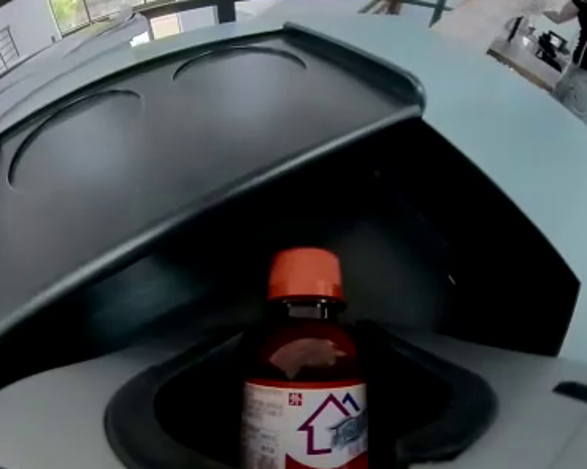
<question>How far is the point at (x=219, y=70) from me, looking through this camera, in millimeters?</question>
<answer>123 mm</answer>
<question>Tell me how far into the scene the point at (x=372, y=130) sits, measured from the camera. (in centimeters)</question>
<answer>9.8 cm</answer>
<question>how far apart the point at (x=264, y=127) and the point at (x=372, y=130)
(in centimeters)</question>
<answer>4.8 cm</answer>
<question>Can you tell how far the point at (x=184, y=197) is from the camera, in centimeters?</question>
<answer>7.6 cm</answer>
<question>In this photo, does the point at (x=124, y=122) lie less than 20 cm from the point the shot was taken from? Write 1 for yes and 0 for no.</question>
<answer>1</answer>
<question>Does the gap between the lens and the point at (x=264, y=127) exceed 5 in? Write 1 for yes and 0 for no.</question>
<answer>0</answer>
